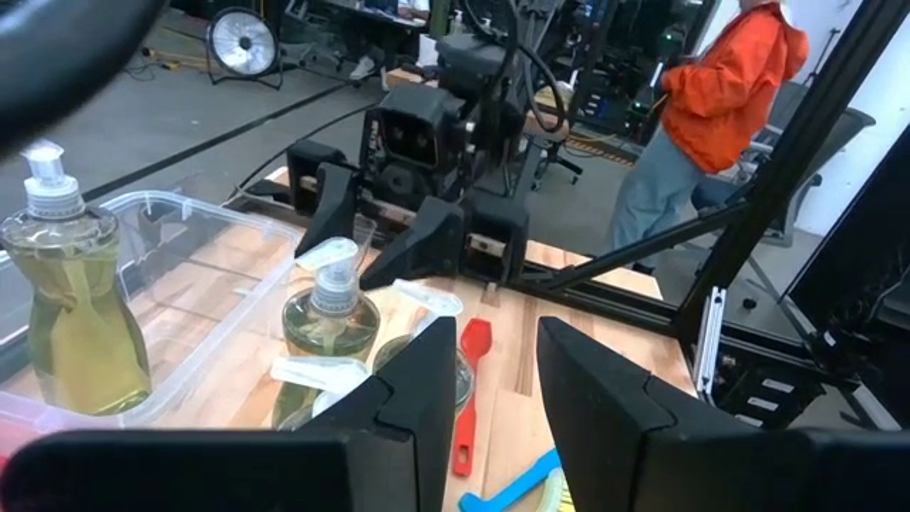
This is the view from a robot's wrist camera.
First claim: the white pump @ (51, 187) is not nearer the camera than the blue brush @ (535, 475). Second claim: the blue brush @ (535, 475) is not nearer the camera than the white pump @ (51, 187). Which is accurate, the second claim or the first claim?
the second claim
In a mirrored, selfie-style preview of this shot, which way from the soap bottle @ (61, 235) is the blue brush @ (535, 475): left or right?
left
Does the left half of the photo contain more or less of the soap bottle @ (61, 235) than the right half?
more
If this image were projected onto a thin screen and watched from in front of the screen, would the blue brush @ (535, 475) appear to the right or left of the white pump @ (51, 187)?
right
